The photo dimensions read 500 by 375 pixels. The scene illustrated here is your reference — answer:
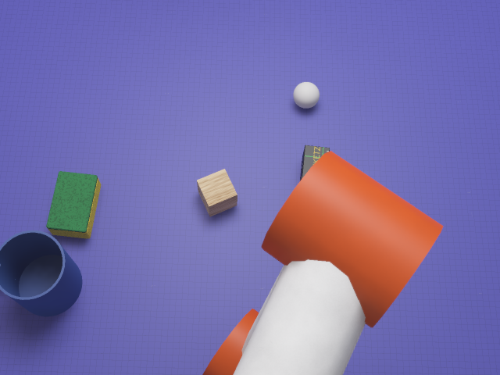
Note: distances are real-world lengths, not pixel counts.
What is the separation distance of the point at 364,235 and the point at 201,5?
723 mm

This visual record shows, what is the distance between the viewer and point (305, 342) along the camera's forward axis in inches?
19.75

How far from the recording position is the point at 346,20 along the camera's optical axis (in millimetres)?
1120

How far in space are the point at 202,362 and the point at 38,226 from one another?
0.30 meters

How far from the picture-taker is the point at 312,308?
1.662 ft

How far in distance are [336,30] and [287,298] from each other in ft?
2.27

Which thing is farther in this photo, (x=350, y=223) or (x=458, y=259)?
(x=458, y=259)

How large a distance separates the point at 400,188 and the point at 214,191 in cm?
27.6

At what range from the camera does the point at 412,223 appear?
515 millimetres

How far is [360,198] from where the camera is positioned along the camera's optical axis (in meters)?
0.52

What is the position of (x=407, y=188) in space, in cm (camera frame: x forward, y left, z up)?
(101.3, -23.2, -0.2)

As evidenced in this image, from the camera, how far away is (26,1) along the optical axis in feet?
3.67

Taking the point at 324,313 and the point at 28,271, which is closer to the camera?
the point at 324,313

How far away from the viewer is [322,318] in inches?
19.88

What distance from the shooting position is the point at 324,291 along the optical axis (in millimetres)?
509

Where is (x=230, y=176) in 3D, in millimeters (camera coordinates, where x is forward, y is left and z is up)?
(1014, 29, 16)

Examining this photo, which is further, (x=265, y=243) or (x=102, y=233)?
(x=102, y=233)

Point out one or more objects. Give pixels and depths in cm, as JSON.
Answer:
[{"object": "block", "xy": [217, 192], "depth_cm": 95.8}, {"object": "sponge", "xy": [73, 205], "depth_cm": 95.6}]
